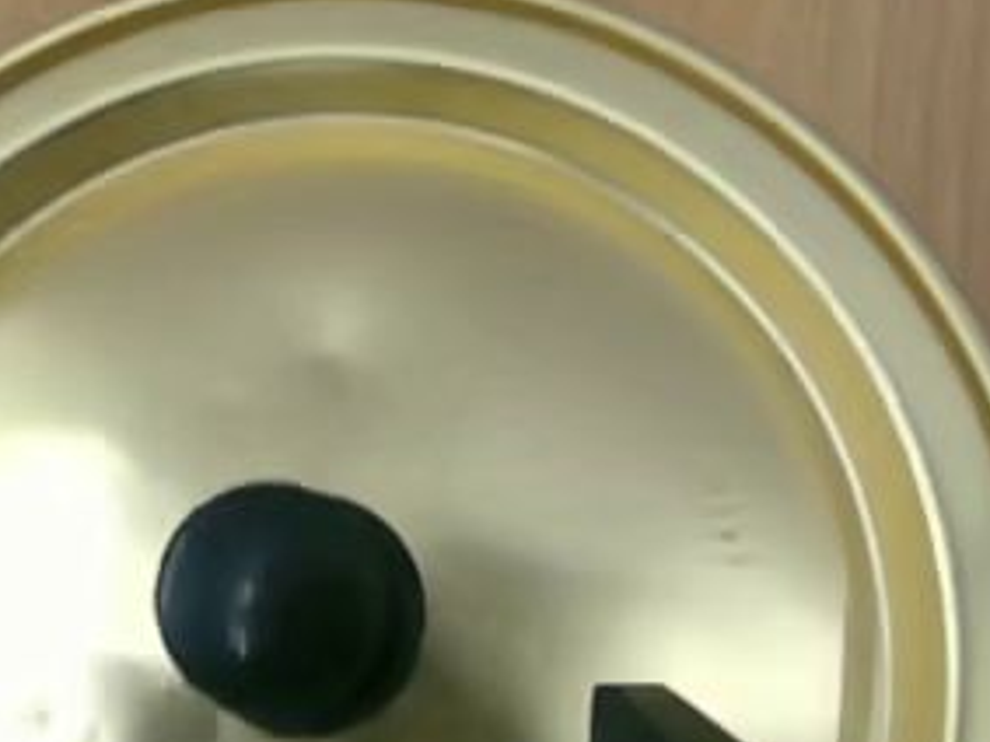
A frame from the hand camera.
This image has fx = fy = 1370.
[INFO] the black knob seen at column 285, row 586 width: 1.1 inches
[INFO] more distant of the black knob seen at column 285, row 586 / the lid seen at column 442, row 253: The lid
